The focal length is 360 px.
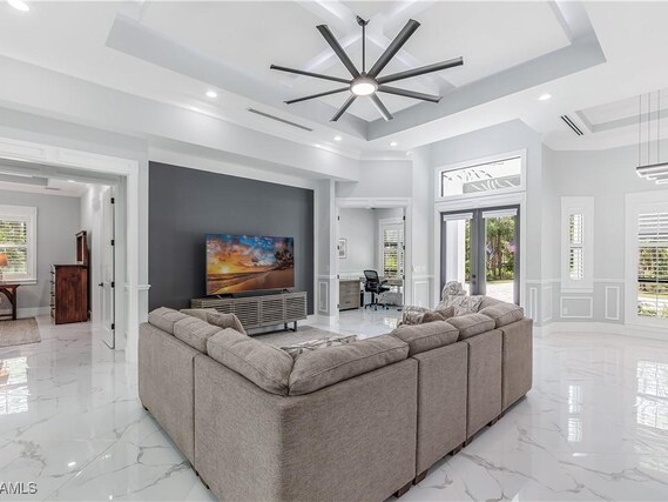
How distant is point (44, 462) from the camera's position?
228cm

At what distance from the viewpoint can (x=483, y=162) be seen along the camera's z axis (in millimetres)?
6395

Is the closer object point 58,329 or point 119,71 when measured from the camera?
point 119,71

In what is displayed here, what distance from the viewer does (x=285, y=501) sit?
1433 millimetres

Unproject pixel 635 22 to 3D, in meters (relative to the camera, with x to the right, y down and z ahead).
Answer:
(2.38, -1.80, 2.85)

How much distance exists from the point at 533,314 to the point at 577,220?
192 cm

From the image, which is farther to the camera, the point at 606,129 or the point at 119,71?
the point at 606,129

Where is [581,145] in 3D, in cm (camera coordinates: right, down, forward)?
(424, -181, 617)

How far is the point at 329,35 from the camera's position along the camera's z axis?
2.65 metres

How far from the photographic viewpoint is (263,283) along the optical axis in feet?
19.3

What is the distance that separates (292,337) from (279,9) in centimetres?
435

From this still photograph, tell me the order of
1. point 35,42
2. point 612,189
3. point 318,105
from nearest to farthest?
point 35,42
point 318,105
point 612,189

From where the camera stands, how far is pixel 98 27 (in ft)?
9.57

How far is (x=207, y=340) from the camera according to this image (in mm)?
2132

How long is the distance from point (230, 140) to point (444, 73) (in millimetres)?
2833

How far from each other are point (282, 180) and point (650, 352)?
613 cm

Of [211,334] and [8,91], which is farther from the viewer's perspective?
[8,91]

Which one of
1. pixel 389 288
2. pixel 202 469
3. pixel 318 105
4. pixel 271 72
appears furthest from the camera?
pixel 389 288

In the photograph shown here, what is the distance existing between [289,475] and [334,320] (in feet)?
17.7

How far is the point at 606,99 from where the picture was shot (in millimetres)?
4251

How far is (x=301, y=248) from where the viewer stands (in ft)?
22.3

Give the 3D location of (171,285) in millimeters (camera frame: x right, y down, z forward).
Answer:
(-2337, 492, 5140)

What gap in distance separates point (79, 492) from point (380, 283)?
7301 mm
